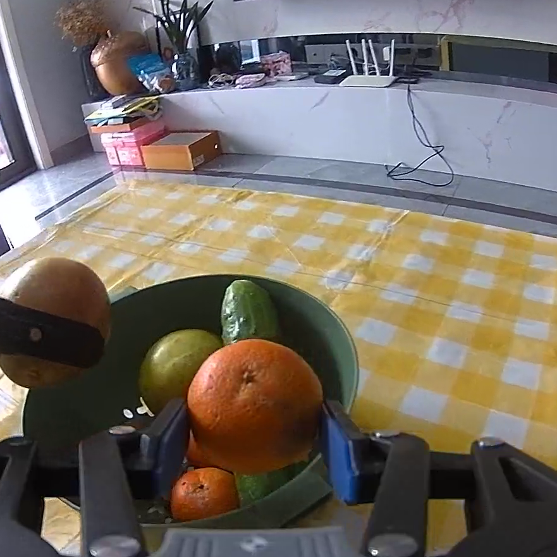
Q1. Would a student be correct in claiming the camera is closer to the orange at pixel column 253, row 396 than to the small brown fruit at pixel column 64, row 287?
A1. Yes

Q2. Rotate the picture 90 degrees clockwise. Does the orange at pixel column 253, row 396 end up above or below the small brown fruit at pixel column 64, row 287?
A2. Below

Q3. With the origin at the orange at pixel column 253, row 396 and x increasing to the right in the image, is the small brown fruit at pixel column 64, row 287's x coordinate positive or negative?
A3. Negative

Q4. If the photo is cropped starting at the lower edge, would the small brown fruit at pixel column 64, row 287 be removed before the orange at pixel column 253, row 396?
A4. No

Q5. If the orange at pixel column 253, row 396 were perfectly sharp in this shot, would any blur on the small brown fruit at pixel column 64, row 287 come from it being in front of the focus or behind the focus?
A5. Behind the focus

